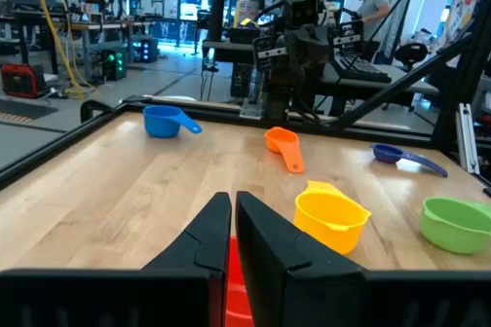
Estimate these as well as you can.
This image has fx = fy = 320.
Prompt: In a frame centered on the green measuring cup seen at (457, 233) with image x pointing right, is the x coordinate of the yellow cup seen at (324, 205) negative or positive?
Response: negative

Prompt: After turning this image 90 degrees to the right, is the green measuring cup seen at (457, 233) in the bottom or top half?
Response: bottom

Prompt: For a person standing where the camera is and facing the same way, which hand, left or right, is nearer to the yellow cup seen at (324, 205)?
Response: right

